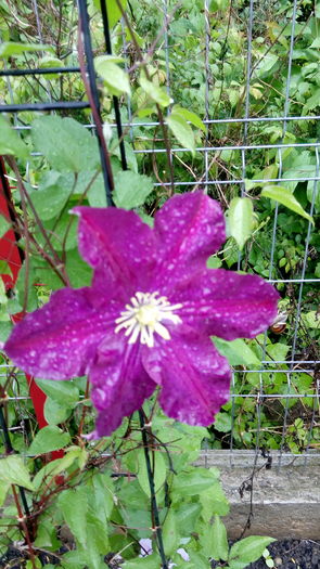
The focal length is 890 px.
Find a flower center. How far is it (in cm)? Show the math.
Position in the image: (146, 318)
Edge pixels: (115, 331), (181, 305)
Apparent size = √((181 − 115)² + (331 − 305)²) = 71 px
Physical size ≈ 3.8 cm
Depth = focal length × physical size ÷ apparent size = 890 × 3.8 ÷ 71 = 47.6 cm
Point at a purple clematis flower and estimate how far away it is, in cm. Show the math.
Position in the image: (148, 313)
Edge pixels: (39, 376), (224, 240)
Apparent size = √((224 − 39)² + (376 − 240)²) = 230 px
Physical size ≈ 12.0 cm
Depth = focal length × physical size ÷ apparent size = 890 × 12.0 ÷ 230 = 46.4 cm
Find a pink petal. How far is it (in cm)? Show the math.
Position in the image: (61, 335)
Edge pixels: (15, 364), (117, 305)
Apparent size = √((117 − 15)² + (364 − 305)²) = 118 px
Physical size ≈ 6.0 cm
Depth = focal length × physical size ÷ apparent size = 890 × 6.0 ÷ 118 = 45.3 cm
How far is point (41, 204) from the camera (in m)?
0.51
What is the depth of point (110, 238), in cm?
44.5
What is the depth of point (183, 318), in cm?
47.7
